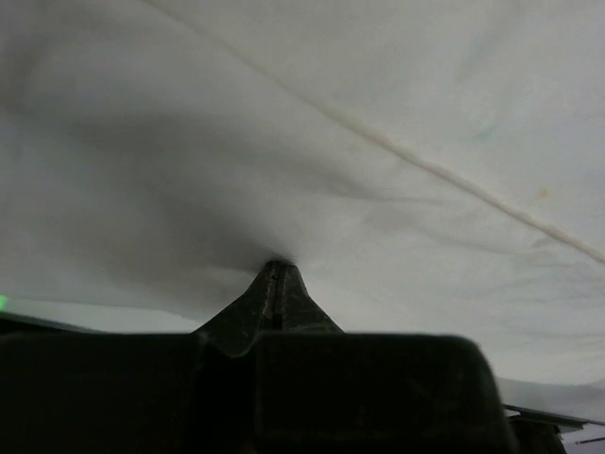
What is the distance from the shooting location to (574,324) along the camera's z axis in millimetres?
215

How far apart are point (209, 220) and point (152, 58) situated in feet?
0.18

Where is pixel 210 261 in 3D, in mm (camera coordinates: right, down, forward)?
(-33, 12, 143)

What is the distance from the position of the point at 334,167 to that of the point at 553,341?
219 mm

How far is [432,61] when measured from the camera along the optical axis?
3.40 inches

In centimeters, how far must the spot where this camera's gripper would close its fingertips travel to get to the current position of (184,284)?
4.2

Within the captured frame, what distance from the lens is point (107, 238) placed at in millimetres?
129

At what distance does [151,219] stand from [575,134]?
0.432 feet

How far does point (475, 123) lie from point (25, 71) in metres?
0.11

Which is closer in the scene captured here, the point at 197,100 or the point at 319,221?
the point at 197,100

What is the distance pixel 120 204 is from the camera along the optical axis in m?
0.12

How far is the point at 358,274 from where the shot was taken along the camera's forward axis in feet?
0.51

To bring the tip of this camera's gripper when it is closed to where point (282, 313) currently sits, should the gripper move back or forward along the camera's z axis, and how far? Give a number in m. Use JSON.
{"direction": "back", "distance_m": 0.057}

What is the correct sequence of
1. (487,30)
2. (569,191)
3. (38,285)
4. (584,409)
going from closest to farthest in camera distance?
1. (487,30)
2. (569,191)
3. (38,285)
4. (584,409)

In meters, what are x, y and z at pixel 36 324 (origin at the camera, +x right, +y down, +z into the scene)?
(-0.128, 0.047, 0.182)

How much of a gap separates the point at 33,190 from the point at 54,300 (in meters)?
0.07

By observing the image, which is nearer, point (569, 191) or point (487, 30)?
point (487, 30)

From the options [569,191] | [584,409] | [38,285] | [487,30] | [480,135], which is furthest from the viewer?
[584,409]

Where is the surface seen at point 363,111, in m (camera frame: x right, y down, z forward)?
(0.017, -0.030, 0.094)

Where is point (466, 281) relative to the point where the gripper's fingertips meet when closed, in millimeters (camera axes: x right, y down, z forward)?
(82, 6, 15)

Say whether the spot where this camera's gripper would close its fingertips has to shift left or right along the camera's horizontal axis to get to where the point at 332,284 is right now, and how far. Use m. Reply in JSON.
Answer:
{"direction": "right", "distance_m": 0.021}

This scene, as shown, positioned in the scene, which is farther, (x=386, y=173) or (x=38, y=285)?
(x=38, y=285)

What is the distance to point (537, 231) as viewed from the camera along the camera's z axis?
0.459ft

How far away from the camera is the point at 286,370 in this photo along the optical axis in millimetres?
33

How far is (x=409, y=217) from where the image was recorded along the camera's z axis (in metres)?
0.13

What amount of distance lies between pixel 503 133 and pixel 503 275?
3.25 inches

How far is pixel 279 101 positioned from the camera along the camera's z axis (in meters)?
0.09
